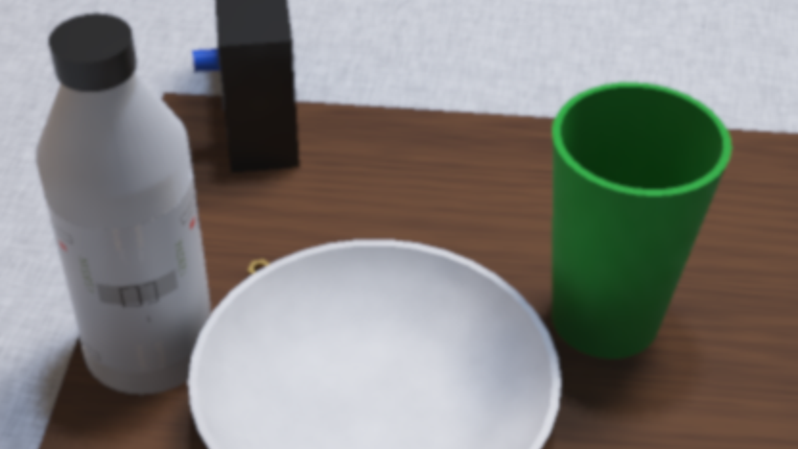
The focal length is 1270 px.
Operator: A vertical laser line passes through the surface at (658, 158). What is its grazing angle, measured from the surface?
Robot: about 6 degrees
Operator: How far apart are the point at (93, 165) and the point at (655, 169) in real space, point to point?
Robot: about 23.9 centimeters
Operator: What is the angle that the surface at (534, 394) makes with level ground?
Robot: about 51 degrees
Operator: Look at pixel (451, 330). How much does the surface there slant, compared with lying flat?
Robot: about 32 degrees
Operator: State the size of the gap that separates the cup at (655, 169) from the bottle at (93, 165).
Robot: about 14.3 centimeters
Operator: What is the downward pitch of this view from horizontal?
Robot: about 44 degrees
